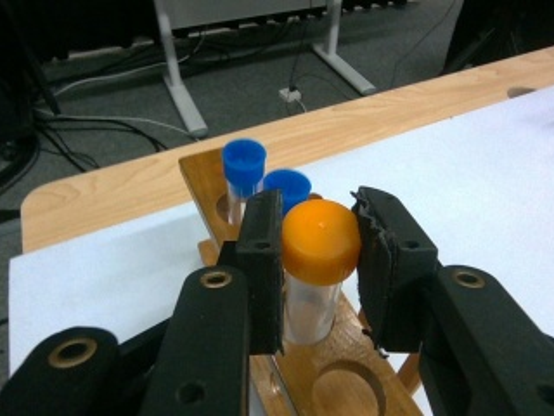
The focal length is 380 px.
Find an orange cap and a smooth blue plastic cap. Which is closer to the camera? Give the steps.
Orange cap: pixel (321, 238), depth ≈ 9.2 cm
Smooth blue plastic cap: pixel (244, 151), depth ≈ 14.5 cm
Depths: 9.2 < 14.5
Closer: orange cap
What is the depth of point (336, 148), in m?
0.376
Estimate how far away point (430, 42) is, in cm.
199.5
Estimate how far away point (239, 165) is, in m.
0.141
